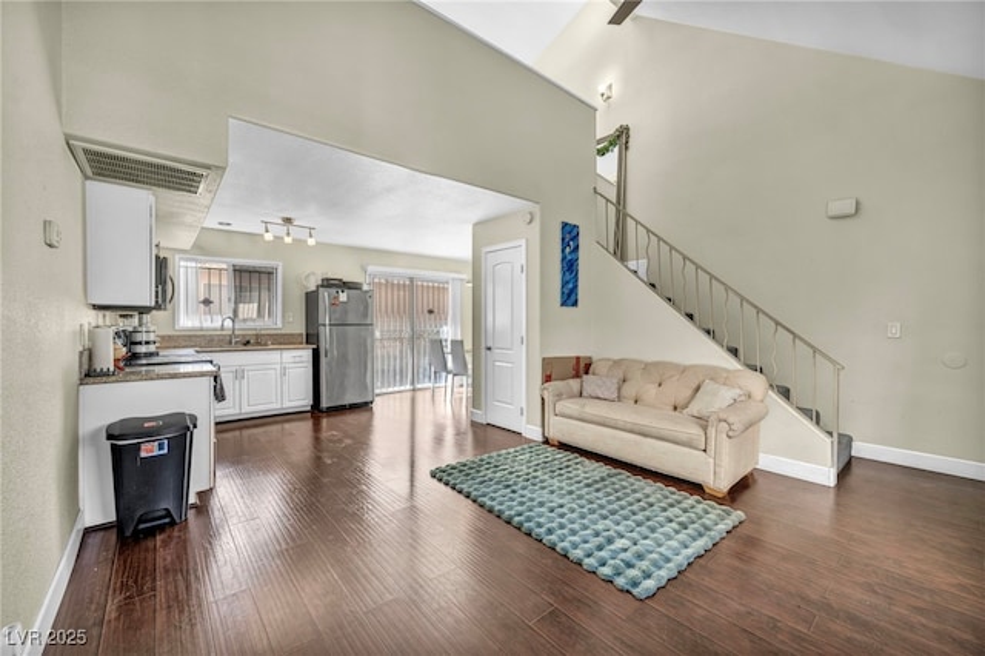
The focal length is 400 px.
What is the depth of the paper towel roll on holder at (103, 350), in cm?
254.5
